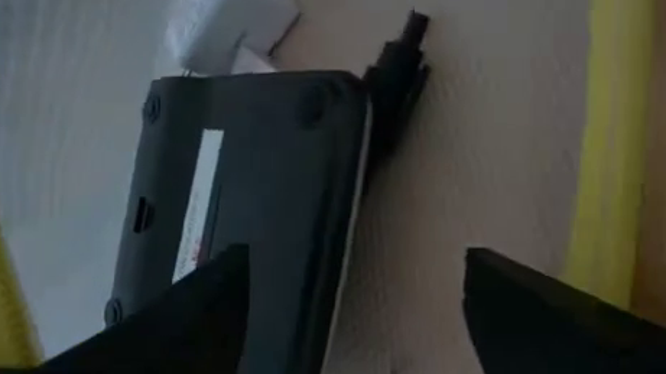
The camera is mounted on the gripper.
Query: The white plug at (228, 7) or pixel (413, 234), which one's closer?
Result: pixel (413, 234)
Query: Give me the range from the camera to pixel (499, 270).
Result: Depth: 8.8 cm.
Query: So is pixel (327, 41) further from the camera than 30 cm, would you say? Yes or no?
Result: no
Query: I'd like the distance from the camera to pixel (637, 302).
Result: Depth: 10.4 cm.
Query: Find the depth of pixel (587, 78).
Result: Somewhere near 11.9 cm.
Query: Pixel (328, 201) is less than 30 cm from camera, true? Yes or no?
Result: yes
